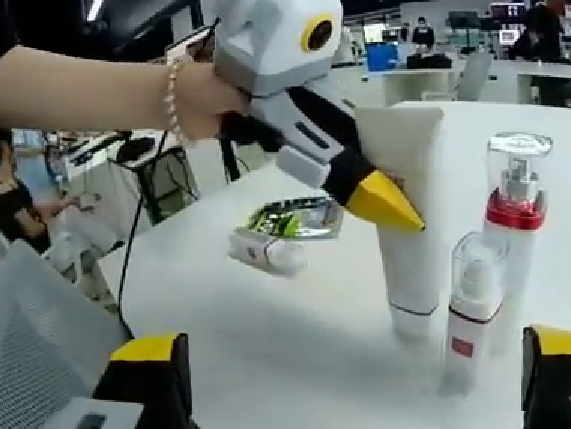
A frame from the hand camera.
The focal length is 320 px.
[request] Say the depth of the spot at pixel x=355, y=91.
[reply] 269.9 centimeters
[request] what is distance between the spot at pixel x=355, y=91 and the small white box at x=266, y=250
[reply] 266.7 centimeters
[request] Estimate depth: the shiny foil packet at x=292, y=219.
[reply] 48.9 centimeters
